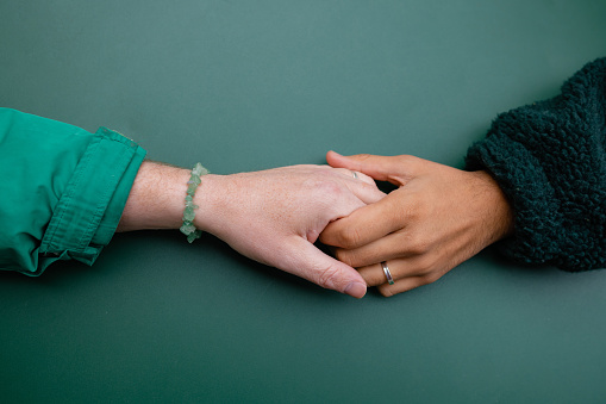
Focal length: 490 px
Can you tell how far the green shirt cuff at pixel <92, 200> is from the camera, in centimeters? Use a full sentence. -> The range from the camera to the green shirt cuff at pixel <92, 200> is 40 cm.
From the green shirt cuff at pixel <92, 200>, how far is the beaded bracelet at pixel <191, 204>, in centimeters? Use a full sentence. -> As the crow flies, the green shirt cuff at pixel <92, 200> to the beaded bracelet at pixel <191, 204> is 8 cm.
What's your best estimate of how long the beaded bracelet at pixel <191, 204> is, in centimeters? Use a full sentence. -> The real-world length of the beaded bracelet at pixel <191, 204> comes to approximately 7 cm.
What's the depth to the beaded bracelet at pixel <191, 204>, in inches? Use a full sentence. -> The distance between the lens and the beaded bracelet at pixel <191, 204> is 17 in.
